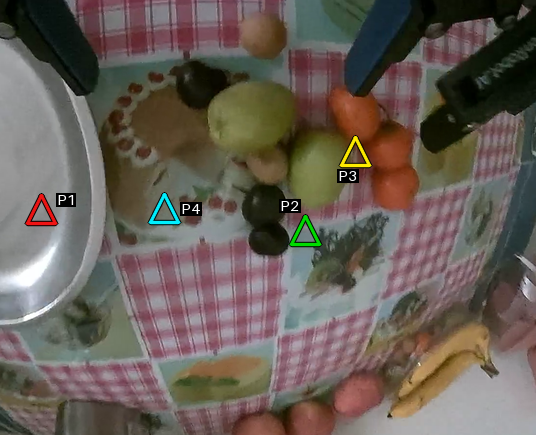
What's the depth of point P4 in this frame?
18.1 centimetres.
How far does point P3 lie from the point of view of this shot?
21.3 centimetres.
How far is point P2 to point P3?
7.1 centimetres.
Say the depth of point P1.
15.0 centimetres.
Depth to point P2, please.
22.9 centimetres.
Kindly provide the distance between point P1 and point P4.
8.3 centimetres.
